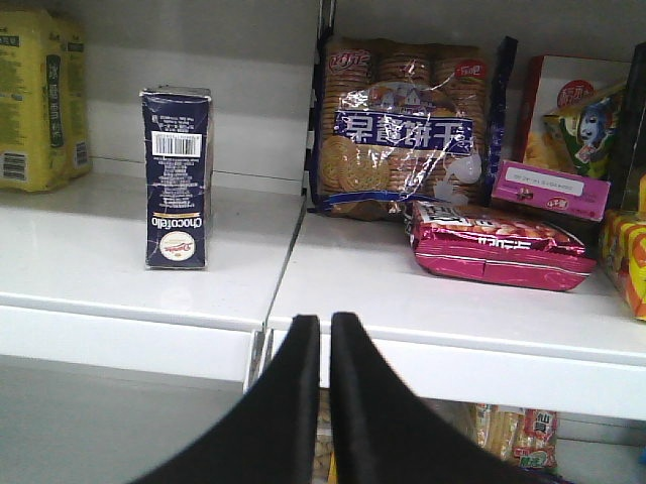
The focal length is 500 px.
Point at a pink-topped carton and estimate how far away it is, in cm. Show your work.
Pixel: (575, 196)
Opposite edges: (546, 208), (555, 171)
Size in the image = √((555 - 546)² + (208 - 171)²) = 38 px
Actual size ≈ 3.1 cm
Distance = focal length × actual size / size in the image = 500 × 3.1 / 38 = 40.8 cm
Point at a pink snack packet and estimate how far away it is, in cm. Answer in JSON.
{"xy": [474, 242], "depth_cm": 36.0}
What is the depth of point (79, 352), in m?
0.297
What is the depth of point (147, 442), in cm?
60.6
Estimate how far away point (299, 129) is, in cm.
60.0
